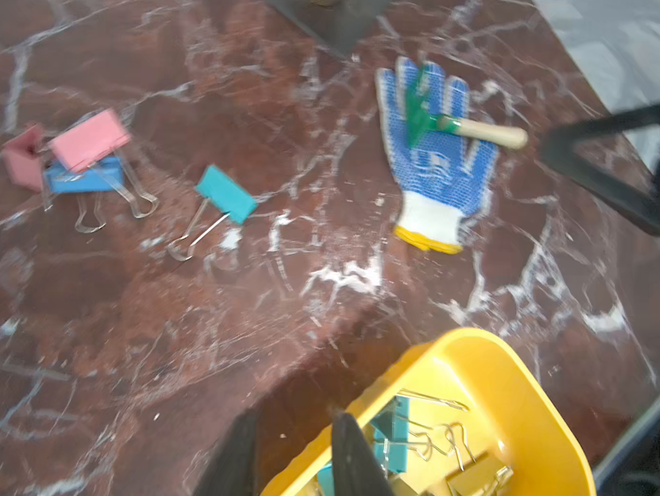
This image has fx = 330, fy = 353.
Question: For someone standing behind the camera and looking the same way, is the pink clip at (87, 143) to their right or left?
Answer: left

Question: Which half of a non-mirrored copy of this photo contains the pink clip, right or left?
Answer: left

